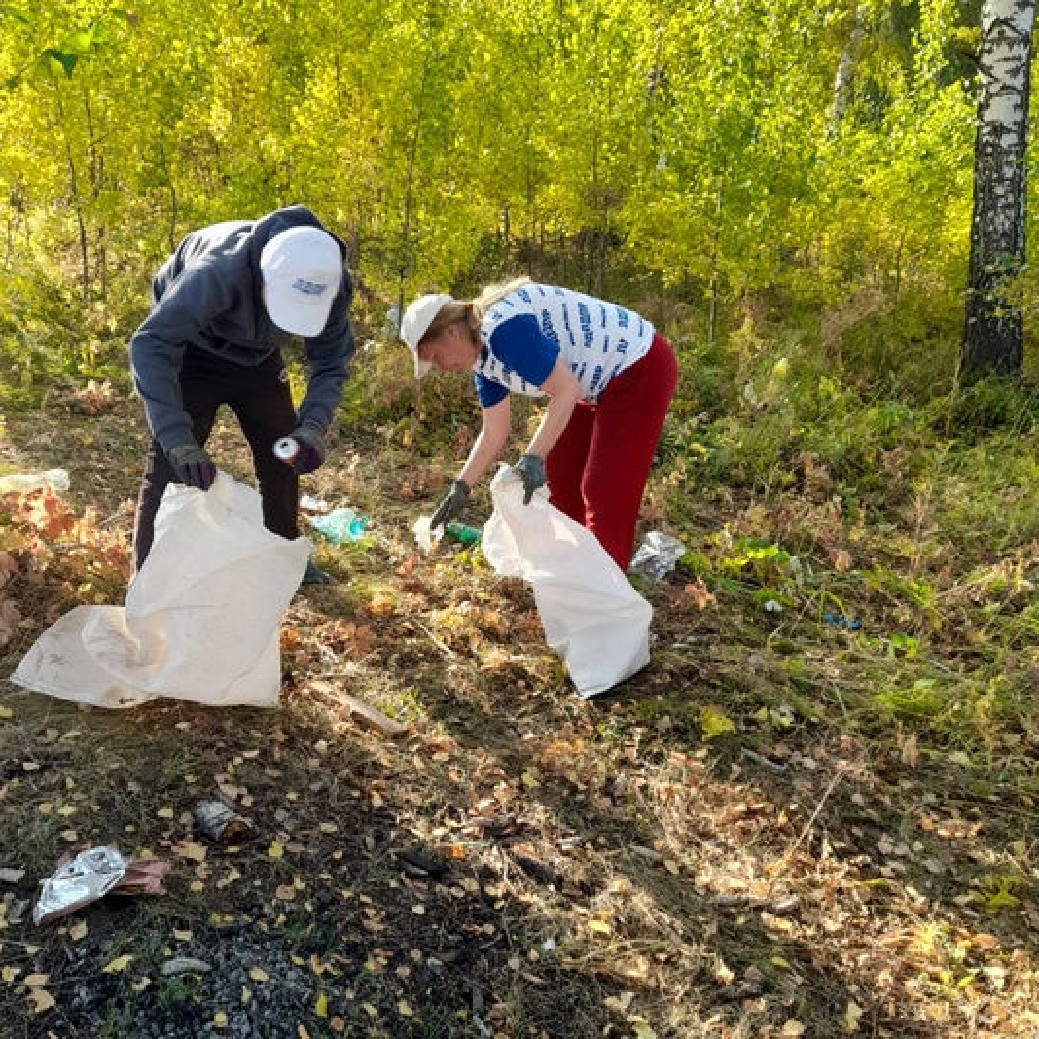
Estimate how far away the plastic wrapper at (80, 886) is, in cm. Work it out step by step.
Edges: (33, 917), (126, 859)
Physical size ≈ 23.3 cm
Size in pixels = √((126 − 33)² + (917 − 859)²) = 110 px
Focal length ≈ 900 px
Distance from the camera = focal length × physical size ÷ size in pixels = 900 × 23.3 ÷ 110 = 190.6 cm
